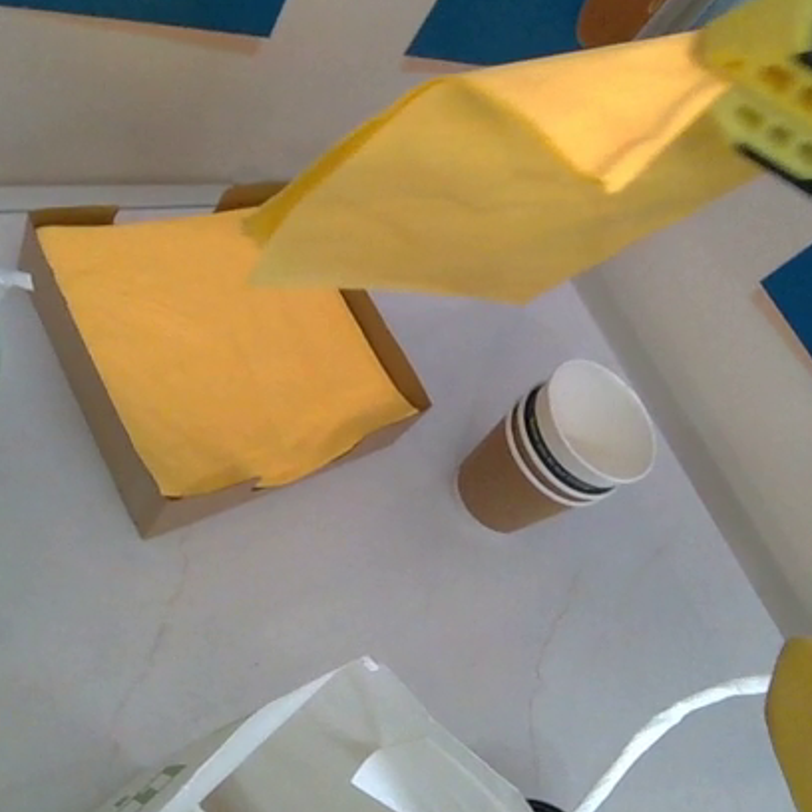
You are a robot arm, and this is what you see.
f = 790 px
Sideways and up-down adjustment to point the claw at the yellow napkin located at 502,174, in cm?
The planar move that aligns the end effector with the yellow napkin located at 502,174 is 4.4 centimetres right and 2.4 centimetres up.
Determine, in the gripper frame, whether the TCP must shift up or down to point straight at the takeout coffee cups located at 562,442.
To aim directly at the takeout coffee cups located at 562,442, the end effector must shift, in its own frame, down.
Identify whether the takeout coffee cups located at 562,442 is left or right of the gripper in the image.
Relative to my fingers, the takeout coffee cups located at 562,442 are on my right.
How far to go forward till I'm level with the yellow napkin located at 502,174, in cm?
For the fingertips to be even with the yellow napkin located at 502,174, the arm must advance 19.9 centimetres.
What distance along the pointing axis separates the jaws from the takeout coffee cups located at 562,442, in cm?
Measured along the approach axis, the fingertips are short of the takeout coffee cups located at 562,442 by 34.7 centimetres.
